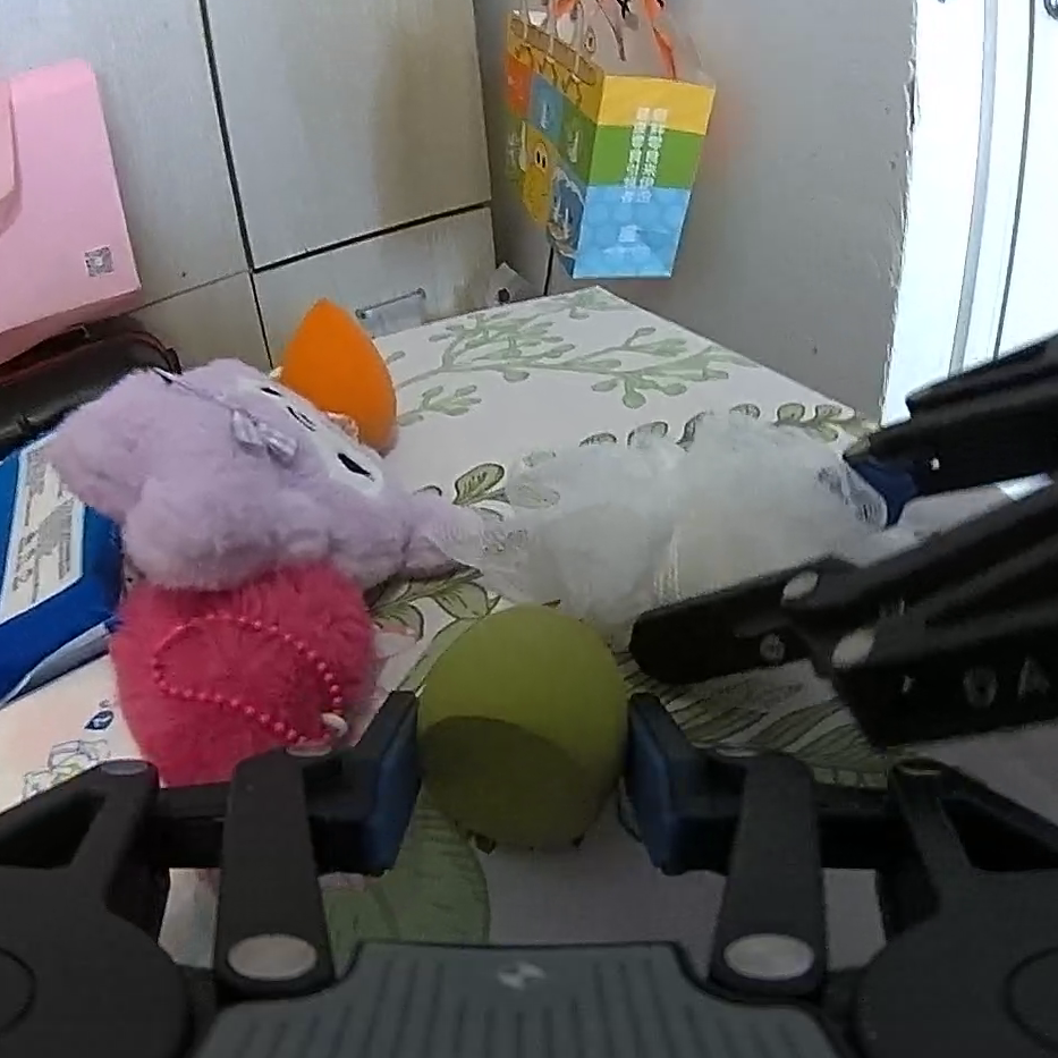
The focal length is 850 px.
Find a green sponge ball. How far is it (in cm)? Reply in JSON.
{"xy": [521, 708], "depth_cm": 12.8}
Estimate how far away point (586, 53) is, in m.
0.641
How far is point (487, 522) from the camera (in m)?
0.248
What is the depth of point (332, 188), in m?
0.965
